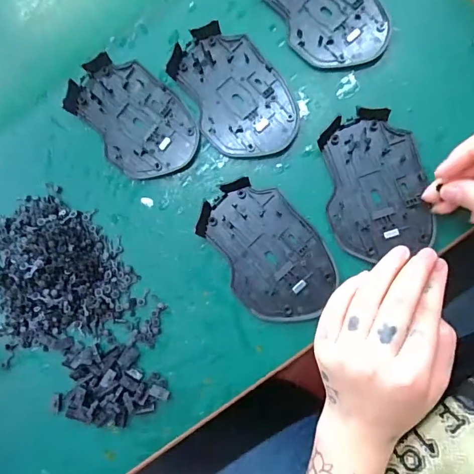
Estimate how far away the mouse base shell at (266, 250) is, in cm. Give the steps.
Edges: (206, 200), (315, 318)
Actual size ≈ 12.1 cm
Size in the image = √((315 − 206)² + (318 − 200)²) = 161 px
Focal length ≈ 400 px
Distance from the camera = focal length × actual size / size in the image = 400 × 12.1 / 161 = 30.1 cm
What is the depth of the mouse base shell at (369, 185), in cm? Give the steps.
Edges: (338, 116), (377, 261)
Actual size ≈ 11.0 cm
Size in the image = √((377 − 338)² + (261 − 116)²) = 150 px
Distance from the camera = focal length × actual size / size in the image = 400 × 11.0 / 150 = 29.3 cm
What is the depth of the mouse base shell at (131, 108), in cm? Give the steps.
Edges: (86, 62), (180, 170)
Actual size ≈ 11.6 cm
Size in the image = √((180 − 86)² + (170 − 62)²) = 143 px
Distance from the camera = focal length × actual size / size in the image = 400 × 11.6 / 143 = 32.4 cm
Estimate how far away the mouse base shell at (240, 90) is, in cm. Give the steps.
Edges: (196, 28), (271, 155)
Actual size ≈ 11.6 cm
Size in the image = √((271 − 196)² + (155 − 28)²) = 147 px
Distance from the camera = focal length × actual size / size in the image = 400 × 11.6 / 147 = 31.6 cm
